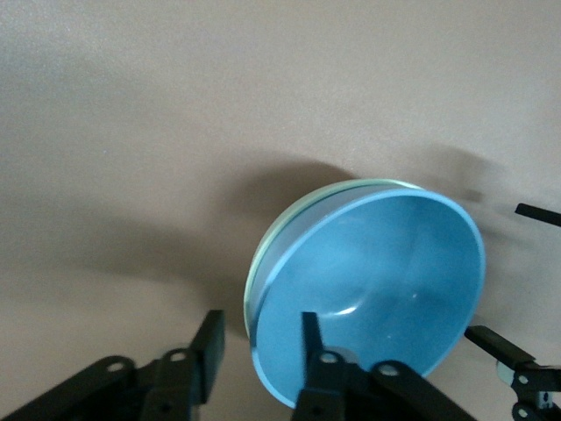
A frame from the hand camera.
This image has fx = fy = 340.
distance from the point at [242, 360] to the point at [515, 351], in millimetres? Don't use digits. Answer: one hundred eighty-two millimetres
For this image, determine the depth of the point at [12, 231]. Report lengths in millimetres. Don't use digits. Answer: one hundred ninety-three millimetres
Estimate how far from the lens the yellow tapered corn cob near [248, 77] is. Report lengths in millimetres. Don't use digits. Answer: yellow tapered corn cob not visible
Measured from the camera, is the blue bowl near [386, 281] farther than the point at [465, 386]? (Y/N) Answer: N
